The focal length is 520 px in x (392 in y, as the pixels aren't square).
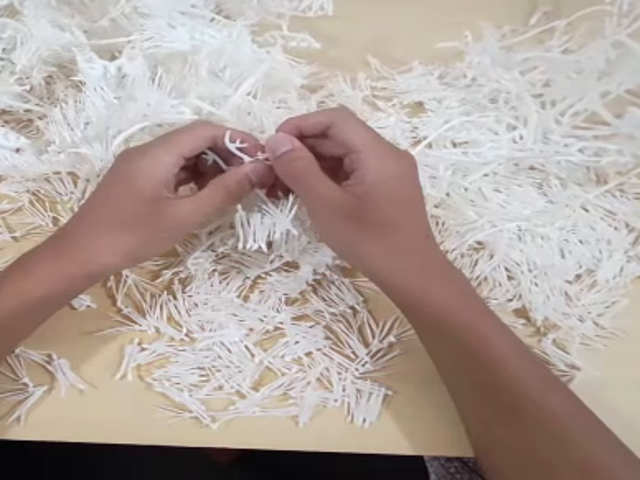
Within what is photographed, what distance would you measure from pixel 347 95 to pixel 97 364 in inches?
12.14

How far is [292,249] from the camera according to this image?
314 millimetres

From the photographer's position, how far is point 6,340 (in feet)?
0.797

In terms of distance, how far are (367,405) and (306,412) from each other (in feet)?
0.123

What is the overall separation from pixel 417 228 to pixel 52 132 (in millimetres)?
234

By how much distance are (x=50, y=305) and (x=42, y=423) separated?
0.098 meters

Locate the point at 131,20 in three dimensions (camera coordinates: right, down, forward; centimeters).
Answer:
(-11.7, -18.2, 30.5)

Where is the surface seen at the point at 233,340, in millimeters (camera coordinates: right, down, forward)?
(-53, 80, 314)

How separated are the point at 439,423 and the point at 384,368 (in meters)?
0.050

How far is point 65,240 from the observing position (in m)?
0.240

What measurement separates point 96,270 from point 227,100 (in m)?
0.146

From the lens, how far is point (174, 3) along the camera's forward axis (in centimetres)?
30.5

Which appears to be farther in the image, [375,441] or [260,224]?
[375,441]

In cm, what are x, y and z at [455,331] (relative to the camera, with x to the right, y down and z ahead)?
(6.3, 6.0, 28.8)

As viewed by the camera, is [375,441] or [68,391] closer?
[68,391]

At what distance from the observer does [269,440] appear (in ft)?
0.993

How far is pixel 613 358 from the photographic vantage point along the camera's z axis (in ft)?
1.273

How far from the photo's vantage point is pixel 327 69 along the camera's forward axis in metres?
0.419

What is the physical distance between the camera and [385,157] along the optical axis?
26.6cm

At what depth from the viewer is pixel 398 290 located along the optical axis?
28.4cm
